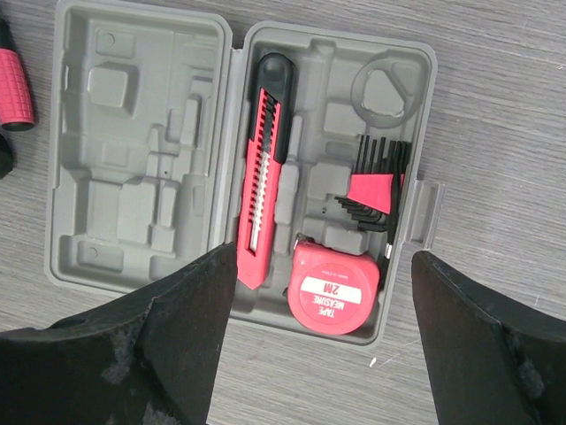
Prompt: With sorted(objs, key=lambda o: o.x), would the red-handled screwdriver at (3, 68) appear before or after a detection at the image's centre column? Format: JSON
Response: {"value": "before"}

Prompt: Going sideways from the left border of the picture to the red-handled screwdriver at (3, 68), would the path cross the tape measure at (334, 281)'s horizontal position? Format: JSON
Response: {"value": "no"}

